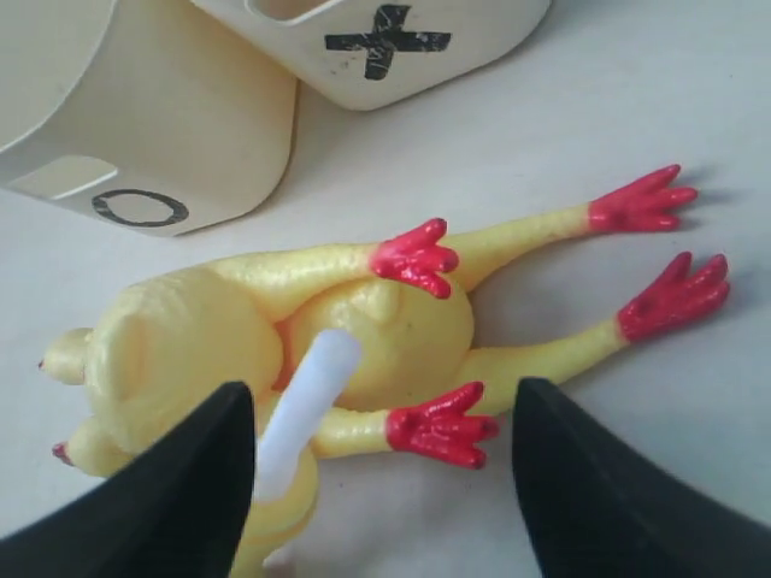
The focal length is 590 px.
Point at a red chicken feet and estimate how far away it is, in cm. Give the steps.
Location: (435, 430)
Edge pixels: (431, 401), (453, 464)
Size in pixels = √((453 − 431)² + (464 − 401)²) = 67 px
Actual size ≈ 2.0 cm
Distance = focal length × actual size ÷ size in pixels = 590 × 2.0 ÷ 67 = 17.6 cm
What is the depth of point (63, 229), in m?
0.558
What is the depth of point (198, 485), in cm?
8.8
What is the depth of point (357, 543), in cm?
28.8
